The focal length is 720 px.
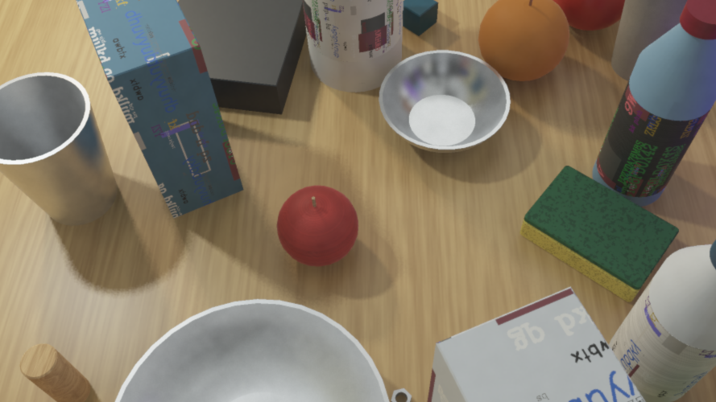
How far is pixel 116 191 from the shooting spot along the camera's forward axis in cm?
61.1

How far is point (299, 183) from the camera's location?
2.009 ft

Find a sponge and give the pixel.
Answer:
[598, 232]

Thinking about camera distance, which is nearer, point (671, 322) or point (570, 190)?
point (671, 322)

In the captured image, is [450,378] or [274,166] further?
[274,166]

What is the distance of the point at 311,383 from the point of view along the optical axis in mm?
509

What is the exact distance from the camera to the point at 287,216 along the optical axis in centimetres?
53.4

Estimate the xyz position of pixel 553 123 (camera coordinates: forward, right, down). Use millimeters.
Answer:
(638, 174, -69)

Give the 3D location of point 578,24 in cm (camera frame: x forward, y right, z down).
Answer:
(67.2, 20.7, -16.6)

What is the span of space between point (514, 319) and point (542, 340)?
15mm

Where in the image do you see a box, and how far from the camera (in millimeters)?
(164,96), 488 millimeters

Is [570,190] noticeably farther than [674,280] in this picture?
Yes

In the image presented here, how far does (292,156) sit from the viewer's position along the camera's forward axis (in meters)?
0.628

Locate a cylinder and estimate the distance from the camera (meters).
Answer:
(54, 375), 0.468 meters

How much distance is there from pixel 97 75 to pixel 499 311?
17.23 inches

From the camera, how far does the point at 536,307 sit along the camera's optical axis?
1.075 ft

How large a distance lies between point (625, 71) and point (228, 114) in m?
0.365

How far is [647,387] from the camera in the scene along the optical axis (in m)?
0.481

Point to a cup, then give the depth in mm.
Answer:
(42, 128), 583 mm

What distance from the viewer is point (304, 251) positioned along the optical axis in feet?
1.739

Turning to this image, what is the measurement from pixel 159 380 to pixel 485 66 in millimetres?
375
